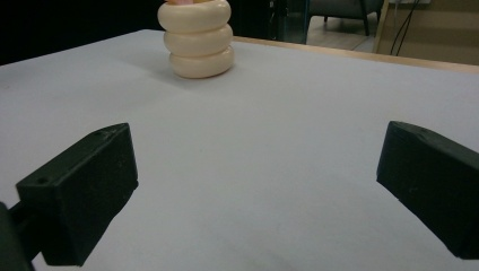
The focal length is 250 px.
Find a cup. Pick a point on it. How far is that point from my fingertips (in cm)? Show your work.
Where the fingertips would meet: at (258, 149), depth ≈ 11.2 cm
Cup: at (194, 38), depth ≈ 32.9 cm
Ahead = object depth - fingertip depth = 32.9 - 11.2 = 21.7 cm
Right of the fingertips ≈ -6.8 cm
Down from the fingertips ≈ -13.6 cm
Distance = sqrt(ahead^2 + right^2 + down^2) = sqrt(21.7^2 + (-6.8)^2 + (-13.6)^2) = 26.5 cm
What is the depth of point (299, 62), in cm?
39.5
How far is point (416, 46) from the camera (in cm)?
125.6
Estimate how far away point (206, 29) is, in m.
0.33
